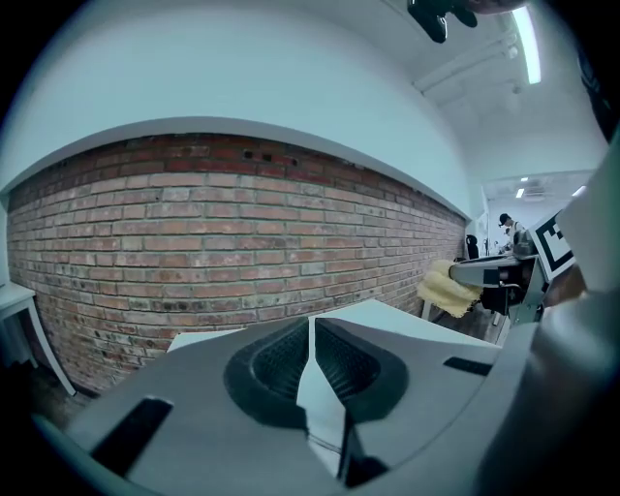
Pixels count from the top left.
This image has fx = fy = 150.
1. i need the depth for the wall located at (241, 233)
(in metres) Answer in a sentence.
Its depth is about 0.504m.
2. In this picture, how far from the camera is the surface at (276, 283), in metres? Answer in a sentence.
Its depth is about 0.566m.
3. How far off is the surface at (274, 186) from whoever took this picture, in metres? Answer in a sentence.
I'd estimate 0.546m.
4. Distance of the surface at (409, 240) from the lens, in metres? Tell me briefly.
0.954m.
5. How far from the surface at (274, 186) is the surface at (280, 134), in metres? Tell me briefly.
~0.199m
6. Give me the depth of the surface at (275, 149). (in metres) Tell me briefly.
0.535m, roughly.
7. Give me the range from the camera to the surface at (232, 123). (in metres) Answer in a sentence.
It's roughly 0.361m from the lens.
